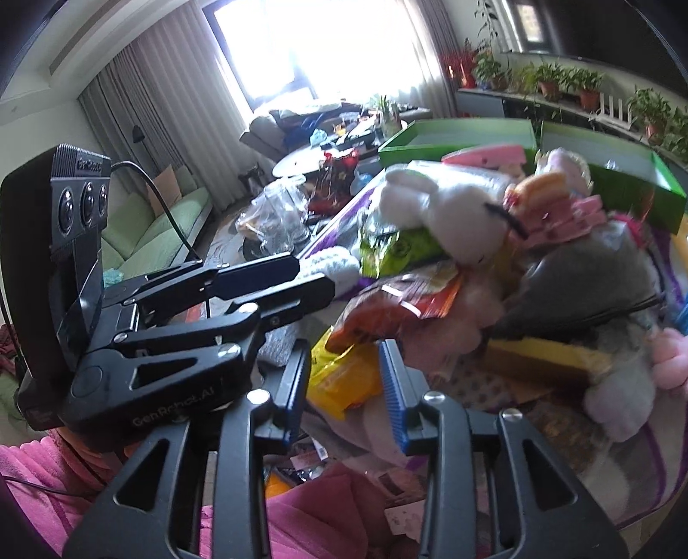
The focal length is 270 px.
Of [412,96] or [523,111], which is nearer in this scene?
[523,111]

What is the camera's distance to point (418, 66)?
191.2 cm

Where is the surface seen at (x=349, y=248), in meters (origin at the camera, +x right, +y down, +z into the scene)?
(0.004, -0.043, 0.356)

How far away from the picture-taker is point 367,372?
19.6cm

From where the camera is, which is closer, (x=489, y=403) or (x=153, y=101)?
(x=489, y=403)

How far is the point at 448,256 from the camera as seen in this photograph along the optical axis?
7.86 inches

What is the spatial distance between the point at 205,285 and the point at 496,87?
2403mm

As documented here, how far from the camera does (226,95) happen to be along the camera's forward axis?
1.813 m

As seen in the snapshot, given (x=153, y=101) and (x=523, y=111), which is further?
(x=153, y=101)

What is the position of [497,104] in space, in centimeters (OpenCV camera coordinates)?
(118.8, -138.4, 147.1)

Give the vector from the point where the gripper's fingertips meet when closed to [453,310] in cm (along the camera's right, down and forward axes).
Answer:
(6.5, -1.8, 2.5)

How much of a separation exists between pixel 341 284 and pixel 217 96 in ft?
8.443

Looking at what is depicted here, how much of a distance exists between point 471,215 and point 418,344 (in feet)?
0.302

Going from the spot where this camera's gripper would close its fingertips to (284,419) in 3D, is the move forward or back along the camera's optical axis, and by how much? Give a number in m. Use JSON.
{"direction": "back", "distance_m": 0.063}

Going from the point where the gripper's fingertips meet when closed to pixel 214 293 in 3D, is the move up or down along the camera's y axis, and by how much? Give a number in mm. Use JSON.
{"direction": "up", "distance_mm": 29}

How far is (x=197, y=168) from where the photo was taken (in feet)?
7.137

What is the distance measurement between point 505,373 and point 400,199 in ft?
0.517

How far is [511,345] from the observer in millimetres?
140

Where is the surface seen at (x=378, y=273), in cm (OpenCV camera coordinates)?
(2.7, -0.6, 22.4)

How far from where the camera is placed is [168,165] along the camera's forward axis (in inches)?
79.17

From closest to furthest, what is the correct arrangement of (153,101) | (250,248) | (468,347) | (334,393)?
1. (468,347)
2. (334,393)
3. (250,248)
4. (153,101)

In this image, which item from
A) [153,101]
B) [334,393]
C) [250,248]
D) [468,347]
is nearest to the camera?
[468,347]

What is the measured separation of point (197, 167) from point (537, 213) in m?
2.824

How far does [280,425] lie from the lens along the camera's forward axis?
0.213 ft

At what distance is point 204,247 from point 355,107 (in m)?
1.661

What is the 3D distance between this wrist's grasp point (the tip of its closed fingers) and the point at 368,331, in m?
0.068

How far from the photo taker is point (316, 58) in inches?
72.86
